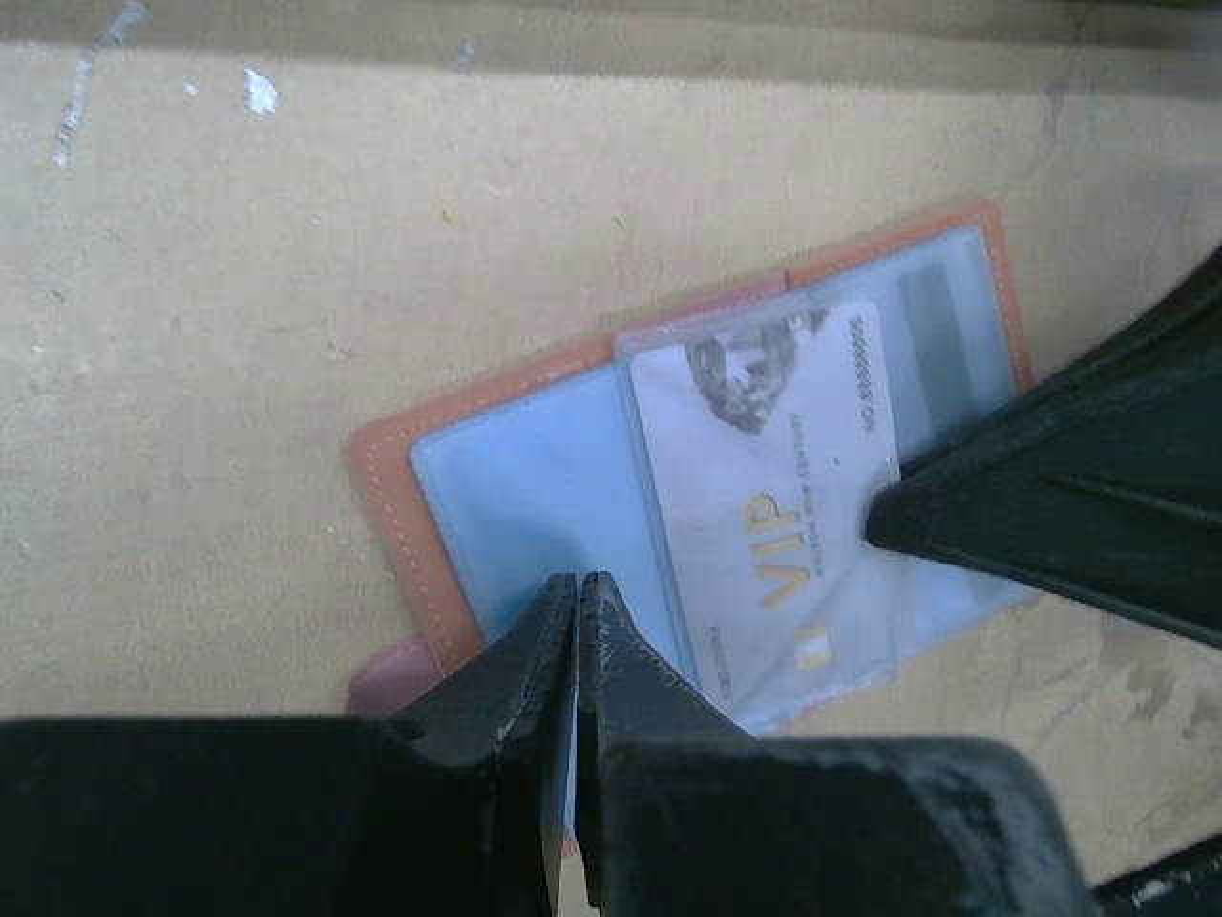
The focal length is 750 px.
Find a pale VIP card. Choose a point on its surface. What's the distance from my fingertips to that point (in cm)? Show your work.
Where the fingertips would meet: pixel (579, 590), depth ~ 14.8 cm
Pale VIP card: pixel (766, 409), depth ~ 16.9 cm
Forward = object depth - fingertip depth = 16.9 - 14.8 = 2.1 cm
Right of the fingertips ~ 4.1 cm
Down from the fingertips ~ -3.7 cm
Distance = sqrt(forward**2 + right**2 + down**2) = sqrt(2.1**2 + 4.1**2 + (-3.7)**2) = 5.9 cm
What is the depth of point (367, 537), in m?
0.145
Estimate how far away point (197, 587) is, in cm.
13.6
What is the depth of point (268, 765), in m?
0.031
